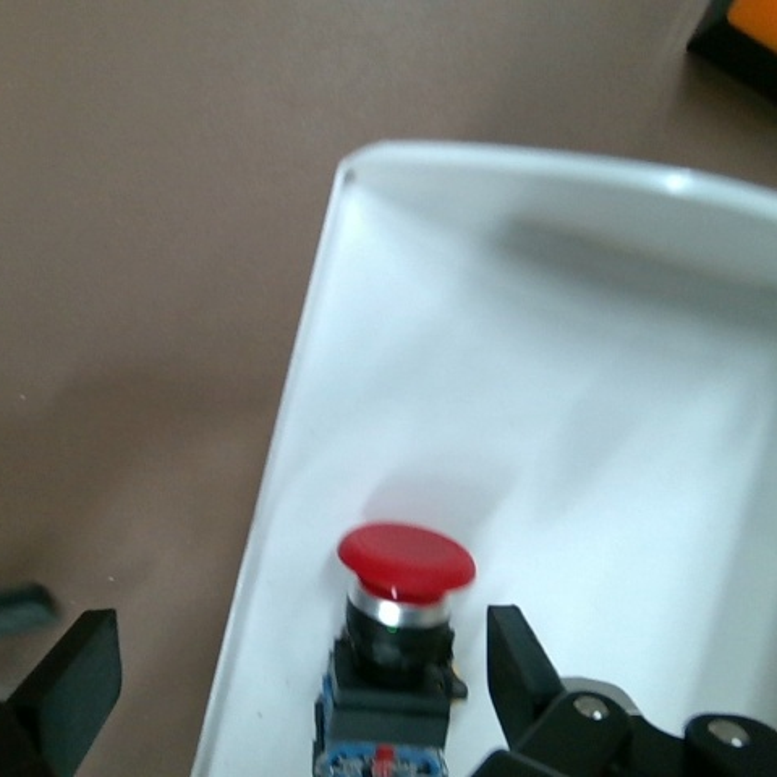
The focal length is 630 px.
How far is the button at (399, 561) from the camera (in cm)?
17.3
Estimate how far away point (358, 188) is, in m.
0.181
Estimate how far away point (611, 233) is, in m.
0.182
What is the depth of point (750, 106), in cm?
32.9
